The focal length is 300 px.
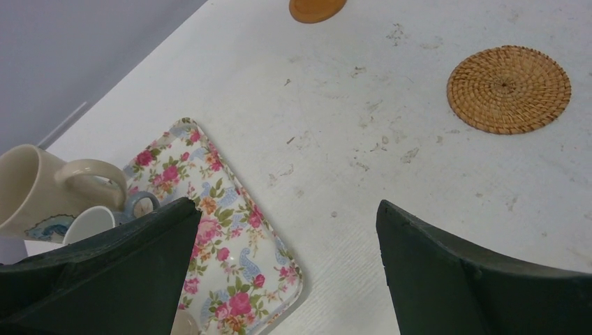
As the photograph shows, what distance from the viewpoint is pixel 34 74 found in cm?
49.6

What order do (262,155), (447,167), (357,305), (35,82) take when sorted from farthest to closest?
(35,82) > (262,155) > (447,167) > (357,305)

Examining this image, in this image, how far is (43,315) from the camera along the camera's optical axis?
0.061m

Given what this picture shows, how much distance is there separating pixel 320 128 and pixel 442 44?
17.6cm

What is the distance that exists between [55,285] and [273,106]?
0.361 m

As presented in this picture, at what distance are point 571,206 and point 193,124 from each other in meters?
0.424

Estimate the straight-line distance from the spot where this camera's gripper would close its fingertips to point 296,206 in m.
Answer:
0.191

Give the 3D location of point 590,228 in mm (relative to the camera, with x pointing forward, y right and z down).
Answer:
(245, 243, 47)

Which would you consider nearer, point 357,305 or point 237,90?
point 357,305

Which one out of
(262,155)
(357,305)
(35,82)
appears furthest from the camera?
(35,82)

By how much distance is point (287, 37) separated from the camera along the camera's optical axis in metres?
0.447

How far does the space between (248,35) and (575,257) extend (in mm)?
479

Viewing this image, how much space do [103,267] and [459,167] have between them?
0.307m

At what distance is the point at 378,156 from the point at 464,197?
9.3cm

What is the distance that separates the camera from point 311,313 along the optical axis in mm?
290

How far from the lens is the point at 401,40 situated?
379 mm

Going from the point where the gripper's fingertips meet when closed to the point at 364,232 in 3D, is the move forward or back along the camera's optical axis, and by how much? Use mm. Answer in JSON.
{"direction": "forward", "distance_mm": 154}

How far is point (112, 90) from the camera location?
540 millimetres

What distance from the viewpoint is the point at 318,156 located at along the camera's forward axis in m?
0.354

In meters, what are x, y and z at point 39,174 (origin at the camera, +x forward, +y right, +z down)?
(0.281, -0.240, 0.003)

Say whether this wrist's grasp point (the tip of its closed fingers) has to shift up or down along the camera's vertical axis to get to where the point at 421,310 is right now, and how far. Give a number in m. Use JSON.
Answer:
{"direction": "down", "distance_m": 0.027}

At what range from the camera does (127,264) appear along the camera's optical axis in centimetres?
8.9

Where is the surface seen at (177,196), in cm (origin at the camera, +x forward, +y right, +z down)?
(39.5, -15.3, 3.3)

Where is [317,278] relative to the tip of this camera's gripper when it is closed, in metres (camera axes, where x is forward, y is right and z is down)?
(0.151, 0.029, 0.090)

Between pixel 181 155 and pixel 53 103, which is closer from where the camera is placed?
pixel 181 155

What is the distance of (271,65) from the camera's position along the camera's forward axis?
43.6 cm
